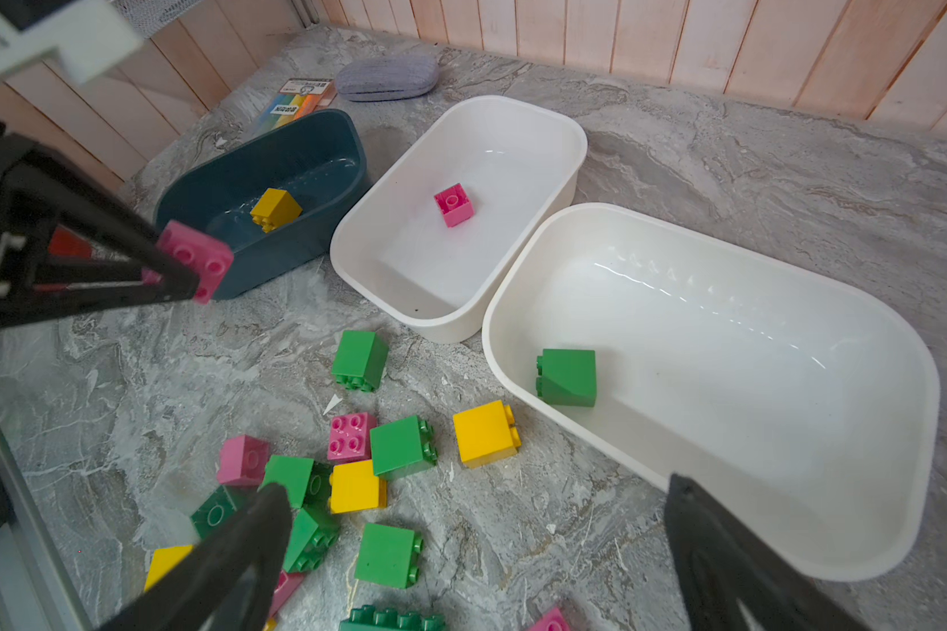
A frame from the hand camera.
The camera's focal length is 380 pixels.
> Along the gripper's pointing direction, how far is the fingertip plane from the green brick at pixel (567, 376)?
15.8 centimetres
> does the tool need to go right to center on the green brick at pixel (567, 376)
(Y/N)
Y
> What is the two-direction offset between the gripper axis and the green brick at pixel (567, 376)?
7.2 centimetres right, then 9.4 centimetres down
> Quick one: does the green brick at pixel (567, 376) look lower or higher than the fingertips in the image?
higher
